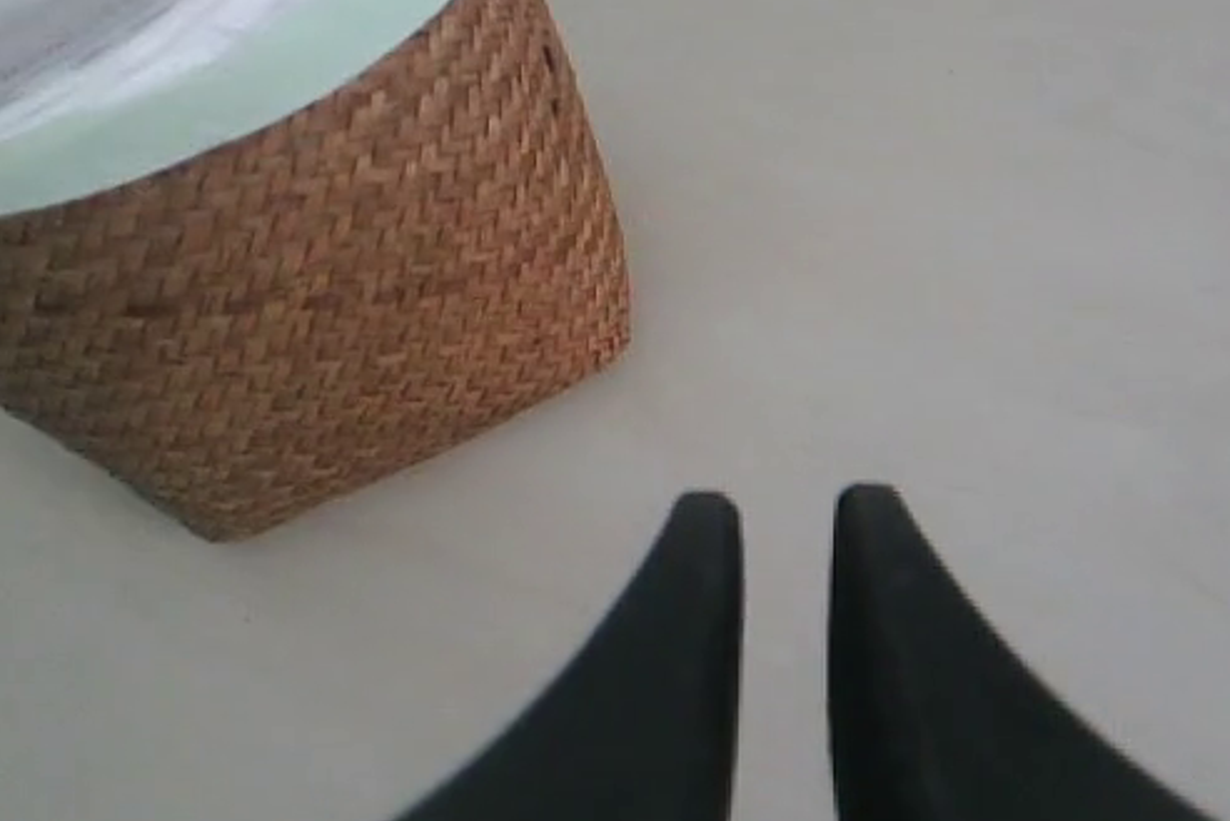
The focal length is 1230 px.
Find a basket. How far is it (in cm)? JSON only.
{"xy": [275, 323], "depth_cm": 32.5}
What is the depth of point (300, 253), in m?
0.31
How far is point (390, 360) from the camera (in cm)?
35.7
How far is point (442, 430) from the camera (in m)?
0.40
